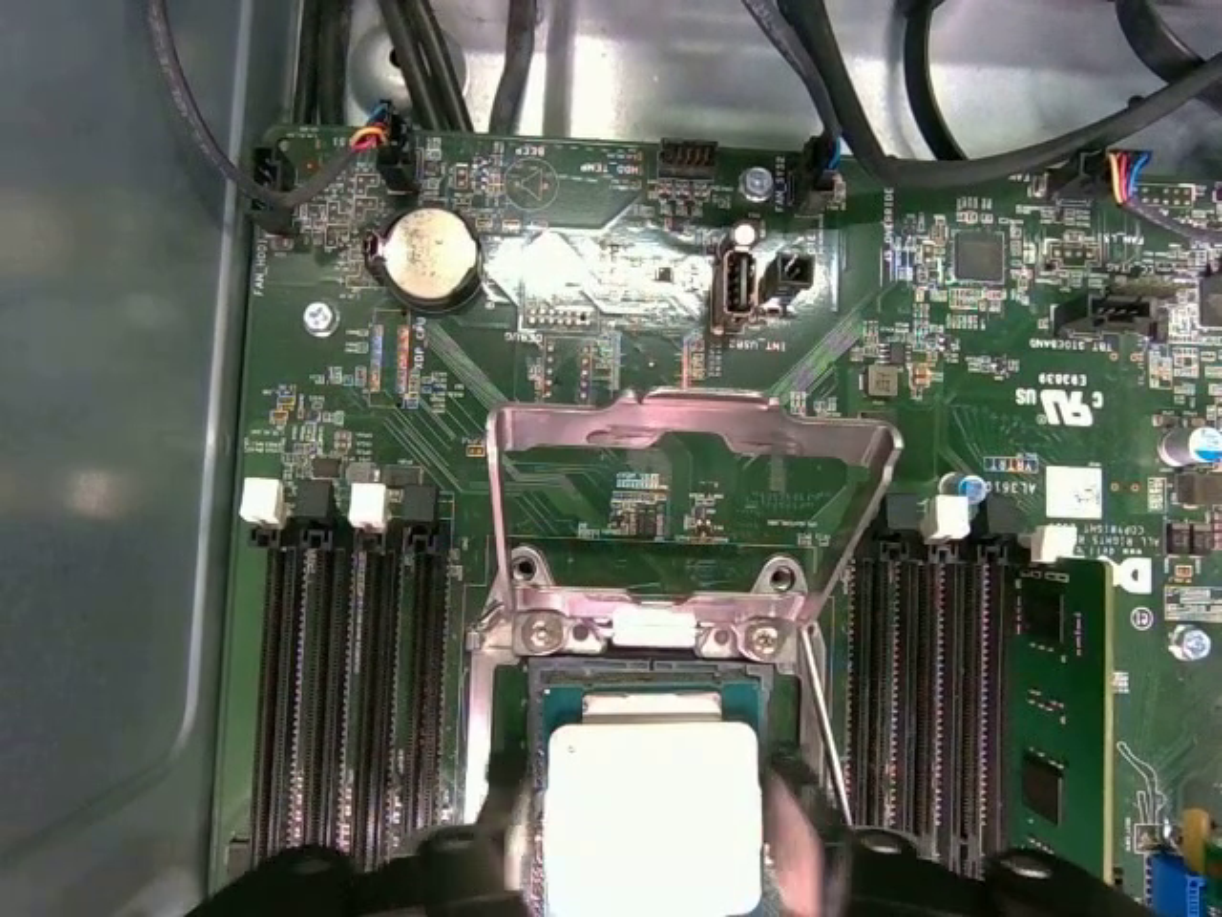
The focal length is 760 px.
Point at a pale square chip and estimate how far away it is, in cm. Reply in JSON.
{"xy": [1072, 488], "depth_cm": 16.9}
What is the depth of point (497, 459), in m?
0.16
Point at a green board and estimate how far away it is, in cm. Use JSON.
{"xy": [936, 287], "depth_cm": 17.1}
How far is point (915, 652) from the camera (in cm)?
16.2
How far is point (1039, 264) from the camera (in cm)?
17.2
